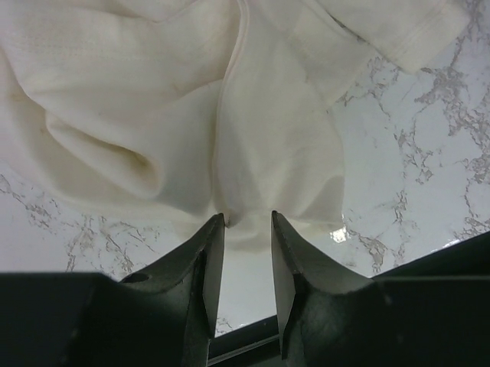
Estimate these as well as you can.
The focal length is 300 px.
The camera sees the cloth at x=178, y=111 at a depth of one hundred fifty-four millimetres.
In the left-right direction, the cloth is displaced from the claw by thirty-five millimetres to the left.
